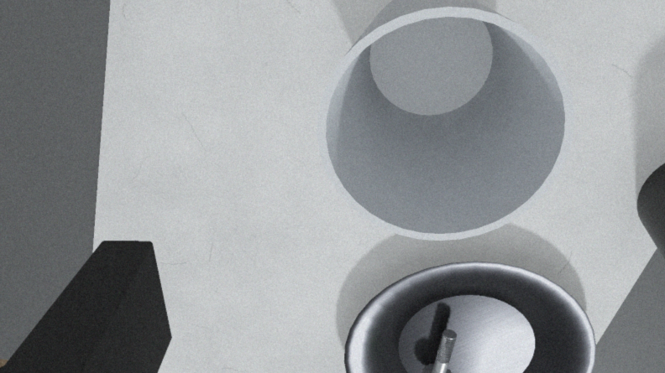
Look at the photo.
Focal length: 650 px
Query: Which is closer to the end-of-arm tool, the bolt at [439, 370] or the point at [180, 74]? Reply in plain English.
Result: Closer one's the point at [180, 74].
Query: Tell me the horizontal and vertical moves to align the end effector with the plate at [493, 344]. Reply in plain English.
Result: Adjust 6.0 centimetres right and 18.5 centimetres down.
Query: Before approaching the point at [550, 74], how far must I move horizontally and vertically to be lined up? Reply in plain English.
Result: Jog 4.6 centimetres right and 0.3 centimetres up.
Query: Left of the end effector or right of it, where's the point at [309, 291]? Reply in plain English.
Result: I'd say left.
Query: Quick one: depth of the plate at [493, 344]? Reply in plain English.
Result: About 37.4 centimetres.
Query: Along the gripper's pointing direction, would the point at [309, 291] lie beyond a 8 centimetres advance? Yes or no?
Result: Yes
